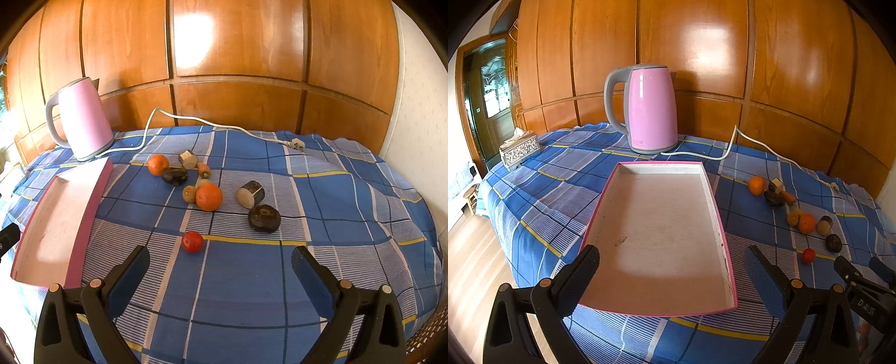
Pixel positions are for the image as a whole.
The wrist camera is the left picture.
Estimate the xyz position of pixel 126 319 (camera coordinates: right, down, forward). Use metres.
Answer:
(-0.098, 0.130, 0.125)

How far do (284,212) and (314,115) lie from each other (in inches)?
14.90

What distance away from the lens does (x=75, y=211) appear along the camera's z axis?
0.772 ft

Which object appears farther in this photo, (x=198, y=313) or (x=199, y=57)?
(x=199, y=57)

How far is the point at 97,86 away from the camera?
329 mm

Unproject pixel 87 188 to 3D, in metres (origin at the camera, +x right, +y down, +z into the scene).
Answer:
(-0.279, -0.014, 0.282)

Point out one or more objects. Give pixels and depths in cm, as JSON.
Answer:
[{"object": "small red tomato", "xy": [192, 241], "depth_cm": 18.9}, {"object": "yellowish fruit", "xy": [190, 193], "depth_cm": 25.1}, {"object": "small carrot", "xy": [204, 168], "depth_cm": 30.3}, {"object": "tray", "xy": [89, 207], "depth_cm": 21.6}, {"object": "plug", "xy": [297, 145], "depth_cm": 37.4}]

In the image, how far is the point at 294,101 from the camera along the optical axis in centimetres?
41.6

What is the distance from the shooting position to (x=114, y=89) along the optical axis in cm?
42.6

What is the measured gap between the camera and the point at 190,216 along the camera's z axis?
0.24m

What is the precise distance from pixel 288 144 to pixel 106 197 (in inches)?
16.47

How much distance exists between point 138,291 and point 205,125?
17.13 inches

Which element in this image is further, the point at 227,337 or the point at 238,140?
the point at 238,140

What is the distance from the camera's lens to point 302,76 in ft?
1.19

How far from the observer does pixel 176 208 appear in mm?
255

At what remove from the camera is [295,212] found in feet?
0.81

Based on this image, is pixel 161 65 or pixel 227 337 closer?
pixel 227 337

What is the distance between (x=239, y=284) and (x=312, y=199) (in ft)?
0.63
